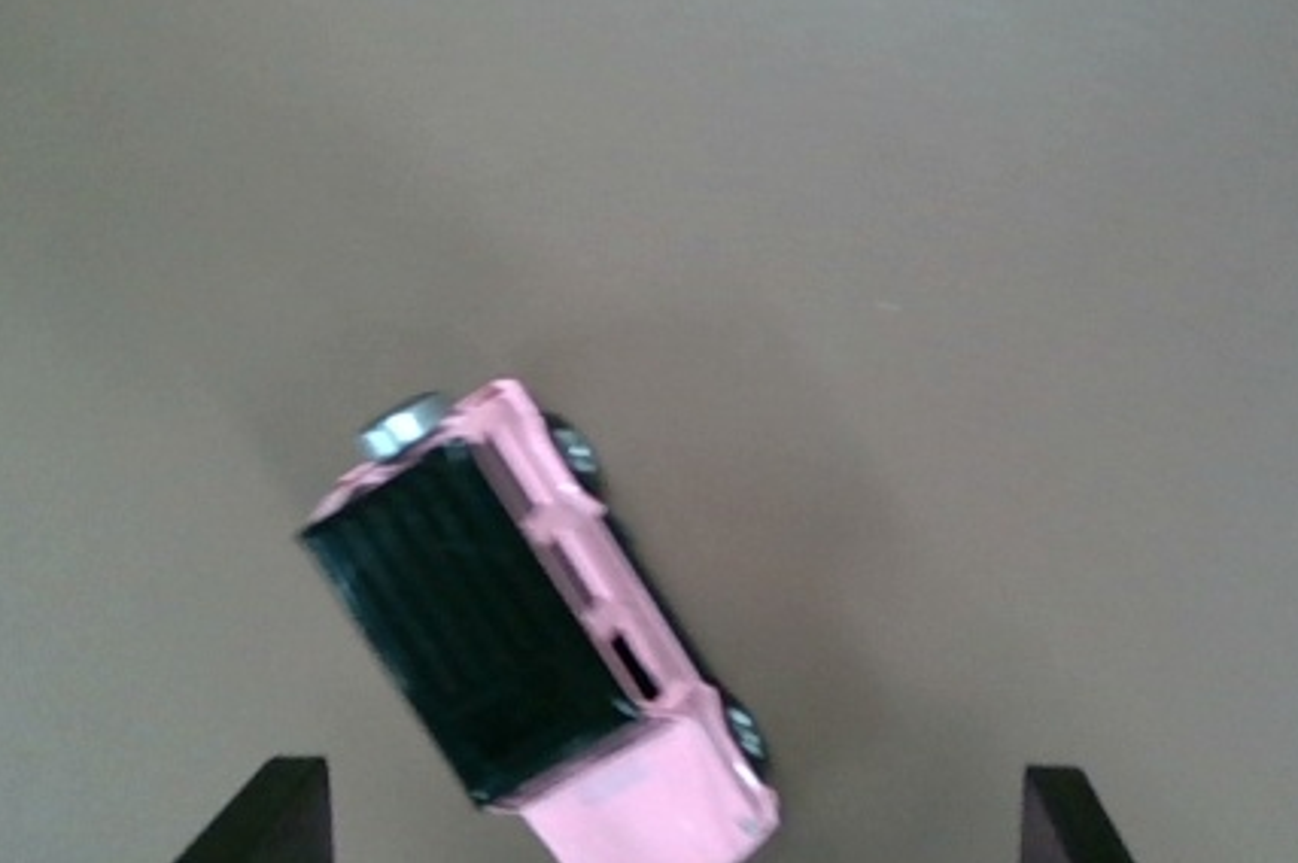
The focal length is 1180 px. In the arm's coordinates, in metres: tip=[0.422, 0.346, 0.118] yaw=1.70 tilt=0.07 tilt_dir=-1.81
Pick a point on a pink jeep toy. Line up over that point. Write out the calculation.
Pink jeep toy: at (484, 569)
Where the gripper would land: (750, 557)
Gap right in the picture ≈ -0.051 m
Gap up in the picture ≈ 0.012 m
Picture right, in the arm's axes = (cos(yaw), sin(yaw)) = (cos(1.70), sin(1.70)) = (-0.129, 0.992)
Picture up, in the arm's axes = (-sin(yaw), cos(yaw)) = (-0.992, -0.129)
Move = gap right × picture right + gap up × picture up = -0.051 × (-0.129, 0.992) + 0.012 × (-0.992, -0.129) = (-0.005, -0.052) m
Target = tip + move = (0.422, 0.346) + (-0.005, -0.052) = (0.417, 0.294) m
Distance to move = √((-0.005)² + (-0.052)²) = 0.052 m
Lined up before the move (within 0.02 m)? 0.052 ≥ 0.02, so no
